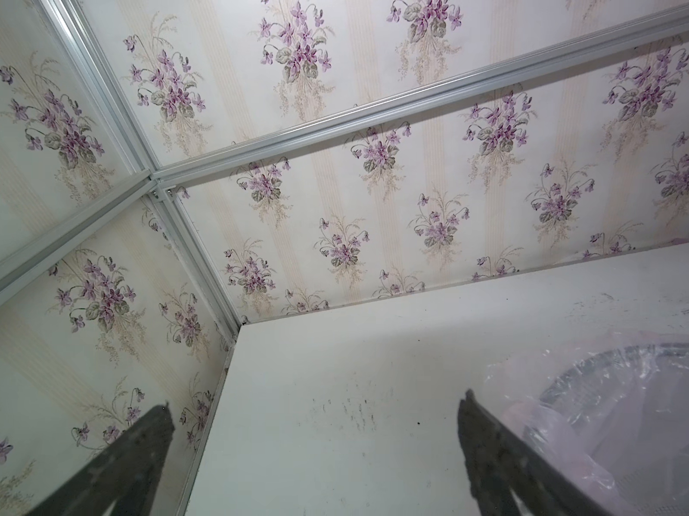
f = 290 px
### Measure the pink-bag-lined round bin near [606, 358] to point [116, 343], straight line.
54.5 cm

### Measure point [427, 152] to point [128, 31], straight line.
53.4 cm

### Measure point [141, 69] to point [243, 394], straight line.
56.7 cm

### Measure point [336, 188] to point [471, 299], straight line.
35.1 cm

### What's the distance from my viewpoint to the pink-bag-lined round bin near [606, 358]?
20.8 cm

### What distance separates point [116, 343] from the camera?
40.0 cm

